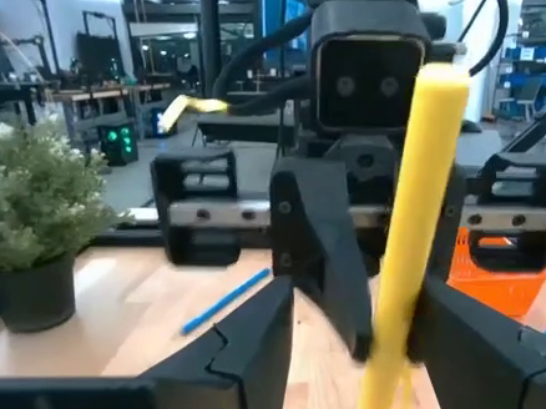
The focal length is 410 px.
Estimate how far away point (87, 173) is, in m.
0.395
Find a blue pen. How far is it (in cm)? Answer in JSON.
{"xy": [221, 304], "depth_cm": 46.6}
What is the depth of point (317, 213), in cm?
15.0
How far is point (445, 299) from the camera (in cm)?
8.8
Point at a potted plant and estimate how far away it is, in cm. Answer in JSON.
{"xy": [13, 210], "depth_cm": 33.8}
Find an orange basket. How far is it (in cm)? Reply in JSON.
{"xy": [506, 291], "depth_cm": 42.5}
